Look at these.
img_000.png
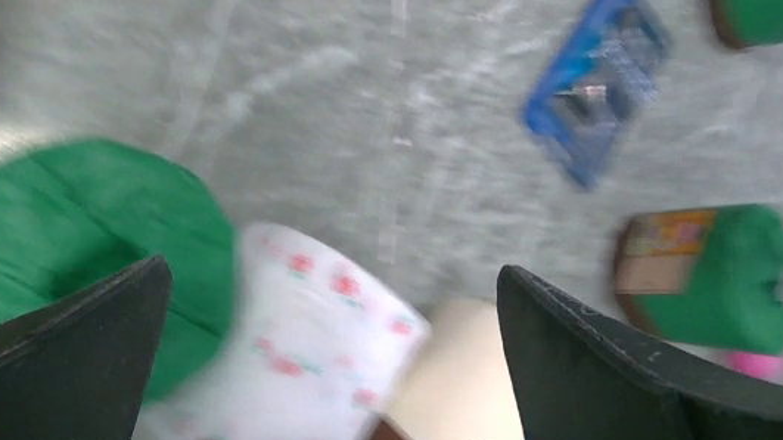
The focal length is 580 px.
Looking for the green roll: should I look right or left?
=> right
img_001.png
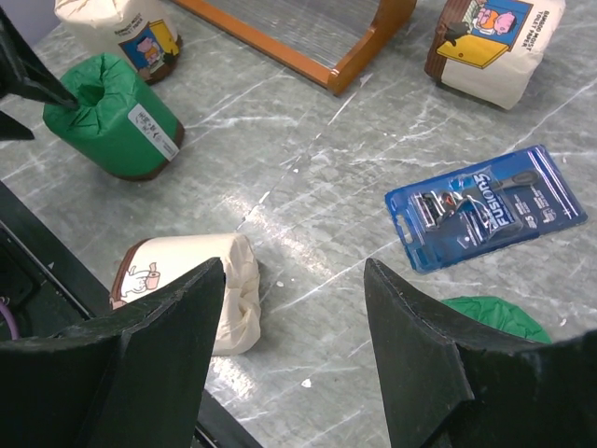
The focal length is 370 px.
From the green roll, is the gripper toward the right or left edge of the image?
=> right
